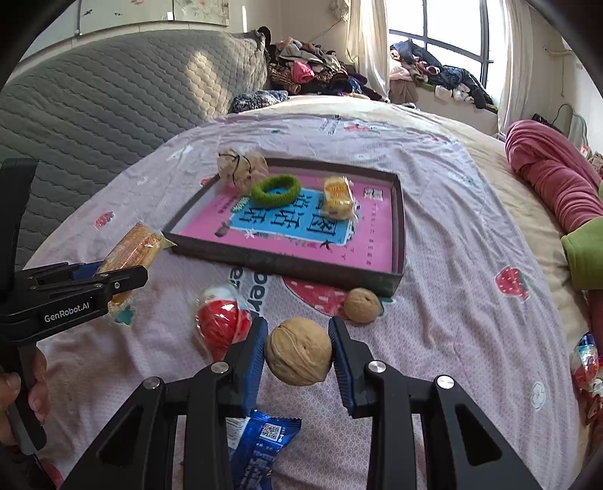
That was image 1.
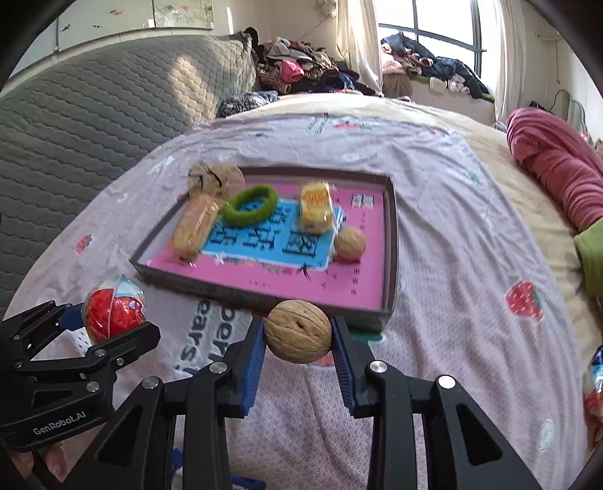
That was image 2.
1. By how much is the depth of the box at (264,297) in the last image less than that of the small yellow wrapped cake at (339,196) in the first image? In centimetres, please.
11 cm
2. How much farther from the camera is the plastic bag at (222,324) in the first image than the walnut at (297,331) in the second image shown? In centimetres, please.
6 cm
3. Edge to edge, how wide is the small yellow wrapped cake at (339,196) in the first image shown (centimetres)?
4 cm
